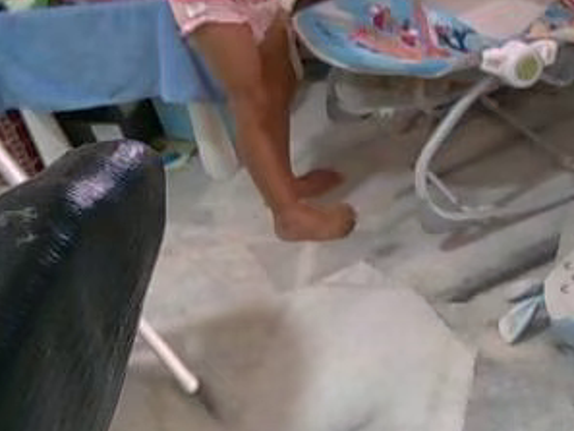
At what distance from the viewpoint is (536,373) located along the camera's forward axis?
42.08 inches

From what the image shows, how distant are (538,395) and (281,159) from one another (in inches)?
22.80

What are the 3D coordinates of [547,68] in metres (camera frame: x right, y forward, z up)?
(0.411, 1.194, 0.231)

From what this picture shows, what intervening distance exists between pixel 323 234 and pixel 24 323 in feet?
4.37

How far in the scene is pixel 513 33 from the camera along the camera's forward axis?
145.6 centimetres

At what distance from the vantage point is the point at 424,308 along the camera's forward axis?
47.86 inches

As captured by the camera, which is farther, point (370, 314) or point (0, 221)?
point (370, 314)

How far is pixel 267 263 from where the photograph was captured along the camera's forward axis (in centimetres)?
139.8

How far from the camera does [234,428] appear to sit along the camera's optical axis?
1146 mm

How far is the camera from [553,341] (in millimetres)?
1102

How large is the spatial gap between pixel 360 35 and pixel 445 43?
20.4cm

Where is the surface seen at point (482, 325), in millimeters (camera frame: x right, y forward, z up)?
(289, 1160, -162)

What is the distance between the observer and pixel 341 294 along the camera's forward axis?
1.29 metres

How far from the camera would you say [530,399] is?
1.04 metres

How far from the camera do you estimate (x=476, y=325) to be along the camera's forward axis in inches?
45.79

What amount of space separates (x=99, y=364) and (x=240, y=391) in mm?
1139

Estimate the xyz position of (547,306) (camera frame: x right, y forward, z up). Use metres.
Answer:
(0.360, 1.071, -0.126)

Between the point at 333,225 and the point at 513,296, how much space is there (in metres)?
0.35

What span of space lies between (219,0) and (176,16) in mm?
83
